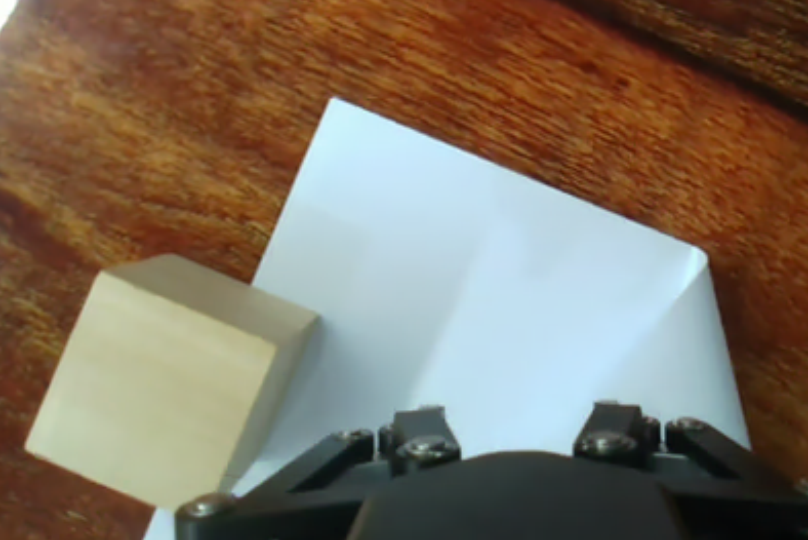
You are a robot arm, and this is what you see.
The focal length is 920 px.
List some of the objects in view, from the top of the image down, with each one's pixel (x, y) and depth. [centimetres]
1. white paper sheet: [509, 302], 34.5 cm
2. wooden cube: [171, 378], 28.3 cm

